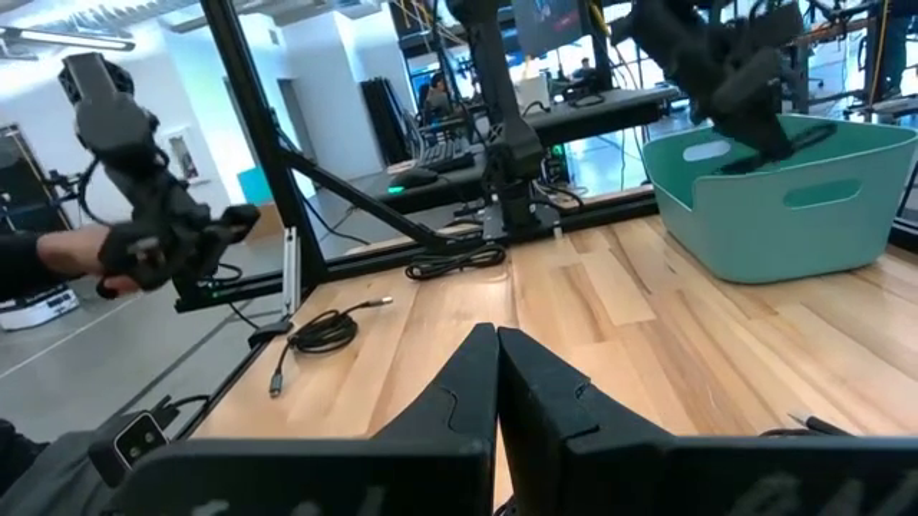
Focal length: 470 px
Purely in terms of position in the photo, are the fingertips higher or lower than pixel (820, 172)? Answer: The fingertips are lower in the photo.
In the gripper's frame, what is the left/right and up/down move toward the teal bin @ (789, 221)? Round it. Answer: The gripper should go 11 inches to the right and 2 inches down.
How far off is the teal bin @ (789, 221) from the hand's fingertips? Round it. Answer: Something like 16 inches.
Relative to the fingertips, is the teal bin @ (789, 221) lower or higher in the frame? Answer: In the frame, the teal bin @ (789, 221) appears higher than the fingertips.
